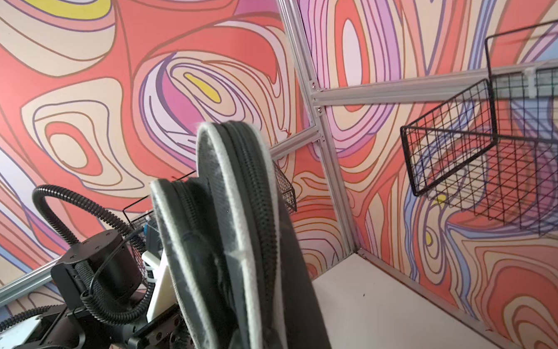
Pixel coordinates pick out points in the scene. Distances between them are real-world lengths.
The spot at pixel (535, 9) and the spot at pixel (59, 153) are 31 inches apart.
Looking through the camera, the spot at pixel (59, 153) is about 21 inches away.
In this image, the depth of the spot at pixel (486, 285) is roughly 22 inches.
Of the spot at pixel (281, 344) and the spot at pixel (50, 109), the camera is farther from the spot at pixel (50, 109).
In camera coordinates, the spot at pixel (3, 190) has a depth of 20 inches.
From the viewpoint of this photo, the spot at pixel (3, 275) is 21 inches away.
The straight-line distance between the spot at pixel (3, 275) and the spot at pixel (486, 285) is 39 inches.
